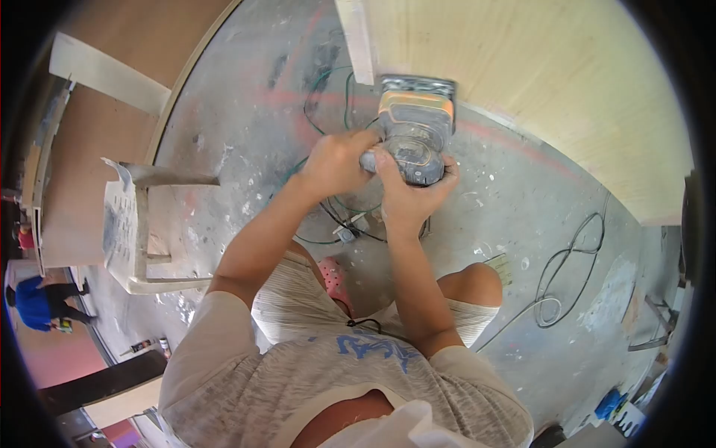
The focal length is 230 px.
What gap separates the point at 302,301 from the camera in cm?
42.7

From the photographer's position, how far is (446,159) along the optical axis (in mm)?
258

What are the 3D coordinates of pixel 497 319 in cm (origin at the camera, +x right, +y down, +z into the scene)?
(51.9, 32.4, 64.0)

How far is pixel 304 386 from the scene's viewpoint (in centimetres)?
17.9

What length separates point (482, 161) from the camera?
66.3cm

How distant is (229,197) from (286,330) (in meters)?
0.604

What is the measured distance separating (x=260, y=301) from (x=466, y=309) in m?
0.379

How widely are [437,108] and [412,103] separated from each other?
0.032 m

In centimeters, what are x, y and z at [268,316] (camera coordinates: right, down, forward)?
(-16.2, 17.7, 40.8)

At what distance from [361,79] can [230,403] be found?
0.397 m

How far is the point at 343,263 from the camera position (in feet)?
2.411

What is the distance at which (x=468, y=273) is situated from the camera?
39.9cm

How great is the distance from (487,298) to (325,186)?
33.2 cm

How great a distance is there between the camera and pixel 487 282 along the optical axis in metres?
0.357

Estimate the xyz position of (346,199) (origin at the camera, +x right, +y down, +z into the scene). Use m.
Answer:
(-0.013, -0.088, 0.732)

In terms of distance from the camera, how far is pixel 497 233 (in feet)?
2.130

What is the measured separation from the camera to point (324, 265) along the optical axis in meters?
0.698

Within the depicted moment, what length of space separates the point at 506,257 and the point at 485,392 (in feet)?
2.031
